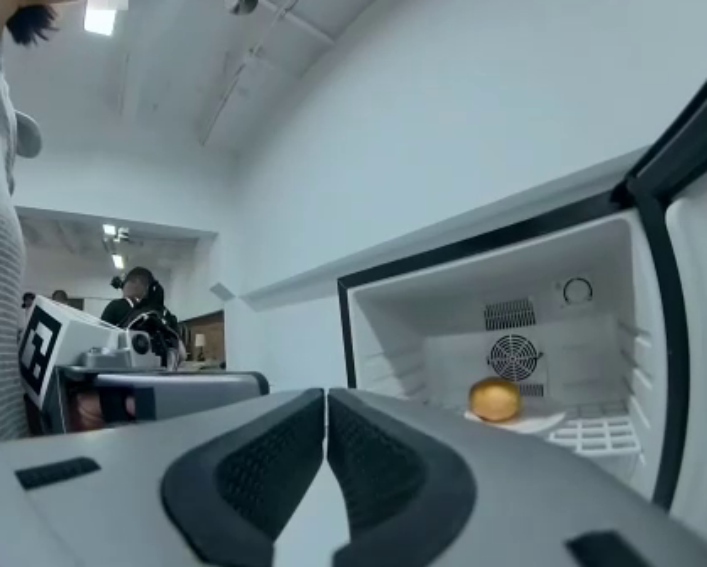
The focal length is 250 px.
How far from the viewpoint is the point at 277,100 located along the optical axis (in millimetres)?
1896

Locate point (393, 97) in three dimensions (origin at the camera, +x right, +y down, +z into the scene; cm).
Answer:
(21.8, -89.8, 106.4)

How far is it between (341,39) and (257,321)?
231.5 cm

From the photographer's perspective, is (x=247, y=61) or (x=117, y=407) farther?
(x=247, y=61)

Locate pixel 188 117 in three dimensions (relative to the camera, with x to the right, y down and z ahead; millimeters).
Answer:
(-1691, -1739, 2011)

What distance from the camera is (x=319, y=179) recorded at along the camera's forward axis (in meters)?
1.45

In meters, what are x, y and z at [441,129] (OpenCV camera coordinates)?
(0.367, -0.614, 0.914)

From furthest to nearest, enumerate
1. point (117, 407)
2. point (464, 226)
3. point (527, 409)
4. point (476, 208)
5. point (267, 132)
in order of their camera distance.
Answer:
point (267, 132), point (464, 226), point (476, 208), point (527, 409), point (117, 407)

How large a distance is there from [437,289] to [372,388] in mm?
193

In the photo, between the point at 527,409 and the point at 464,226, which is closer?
the point at 527,409

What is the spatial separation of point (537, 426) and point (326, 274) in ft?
4.34

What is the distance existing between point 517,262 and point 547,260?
0.04m

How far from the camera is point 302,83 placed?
1640 mm

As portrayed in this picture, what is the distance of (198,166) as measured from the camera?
7.189 feet

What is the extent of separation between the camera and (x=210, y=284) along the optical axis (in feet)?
7.60

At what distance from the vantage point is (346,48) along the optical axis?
1.30 metres

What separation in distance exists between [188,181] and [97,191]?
2.881 feet

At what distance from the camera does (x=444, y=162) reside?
3.000 ft

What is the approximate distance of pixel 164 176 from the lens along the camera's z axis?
194.2 centimetres

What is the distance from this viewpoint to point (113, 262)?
12.225ft

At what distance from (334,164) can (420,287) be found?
3.956 feet

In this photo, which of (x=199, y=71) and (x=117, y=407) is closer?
(x=117, y=407)

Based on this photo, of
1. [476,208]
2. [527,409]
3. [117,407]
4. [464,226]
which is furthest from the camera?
[464,226]
